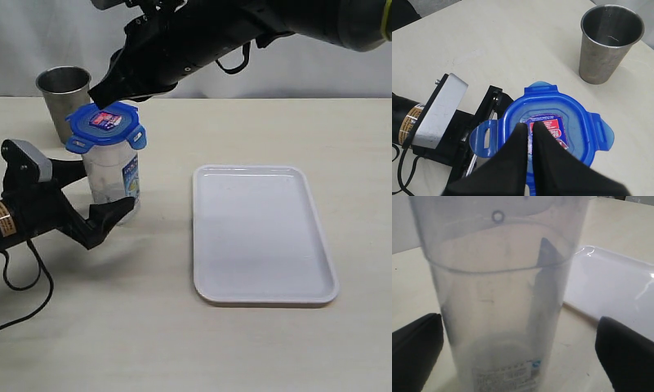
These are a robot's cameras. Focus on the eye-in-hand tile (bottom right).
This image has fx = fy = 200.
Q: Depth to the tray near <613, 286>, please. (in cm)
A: 30.7 centimetres or so.
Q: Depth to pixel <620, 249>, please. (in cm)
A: 42.9 centimetres or so.
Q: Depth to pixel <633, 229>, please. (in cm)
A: 54.5 centimetres or so.
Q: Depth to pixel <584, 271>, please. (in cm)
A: 34.2 centimetres or so.
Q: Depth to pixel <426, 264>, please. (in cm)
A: 35.4 centimetres or so.
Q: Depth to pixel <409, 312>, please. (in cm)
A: 24.9 centimetres or so.
